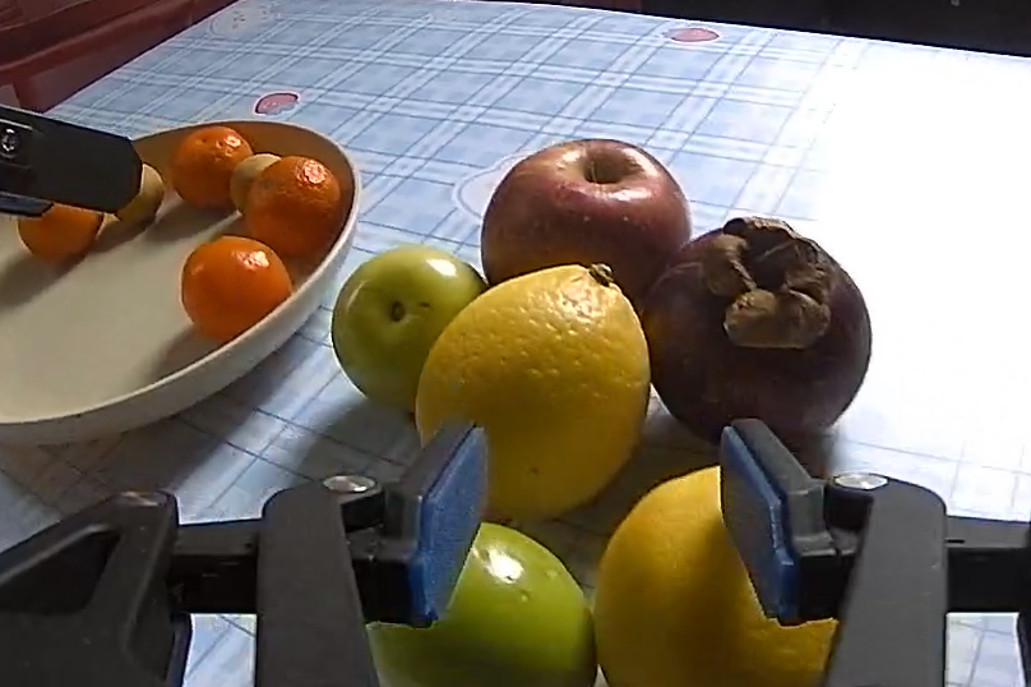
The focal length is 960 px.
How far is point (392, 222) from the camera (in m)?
0.369
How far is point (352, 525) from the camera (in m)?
0.095
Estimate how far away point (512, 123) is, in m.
0.428
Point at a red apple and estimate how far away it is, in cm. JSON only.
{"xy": [578, 201], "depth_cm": 26.2}
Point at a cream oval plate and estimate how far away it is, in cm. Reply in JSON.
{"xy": [12, 345], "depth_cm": 31.6}
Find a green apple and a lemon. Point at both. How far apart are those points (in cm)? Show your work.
Green apple: pixel (401, 299), depth ≈ 25.6 cm
Lemon: pixel (542, 363), depth ≈ 21.4 cm
Offset in the image plane ≈ 4.2 cm
Depth offset = 25.6 − 21.4 = 4.2 cm
Straight-line distance = √(offset in the image plane² + depth offset²) = √(4.2² + 4.2²) = 5.9 cm
